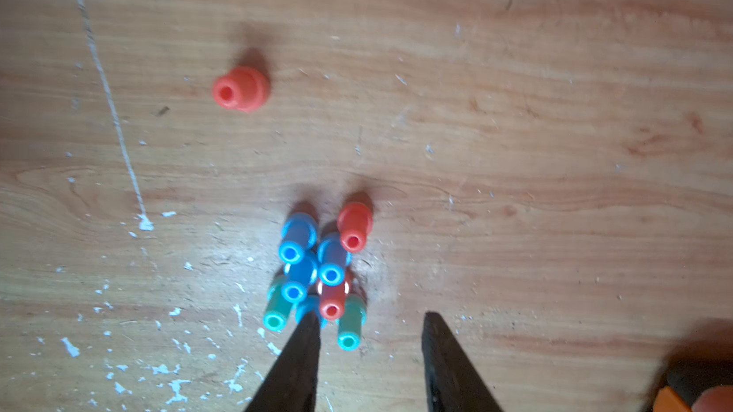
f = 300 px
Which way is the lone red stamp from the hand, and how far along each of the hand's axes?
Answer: 7.6 centimeters to the left, 4.8 centimeters up and 10.5 centimeters forward
